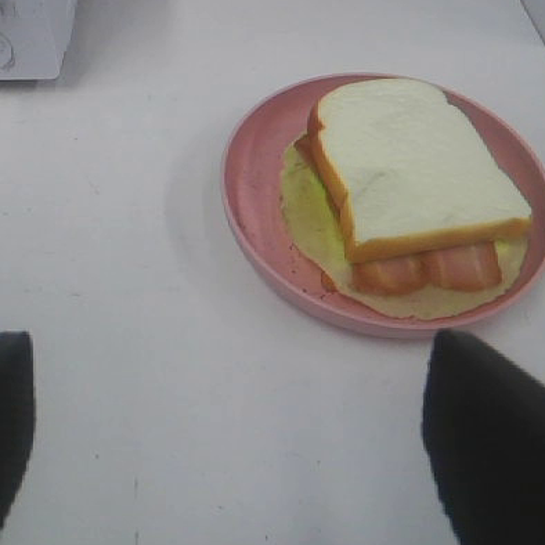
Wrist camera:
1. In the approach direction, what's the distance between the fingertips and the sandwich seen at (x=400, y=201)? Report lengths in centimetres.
roughly 26.9 centimetres
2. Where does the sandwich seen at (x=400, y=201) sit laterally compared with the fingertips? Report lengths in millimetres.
right by 102 millimetres
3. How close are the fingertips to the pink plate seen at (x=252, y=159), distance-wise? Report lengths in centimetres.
roughly 35.2 centimetres
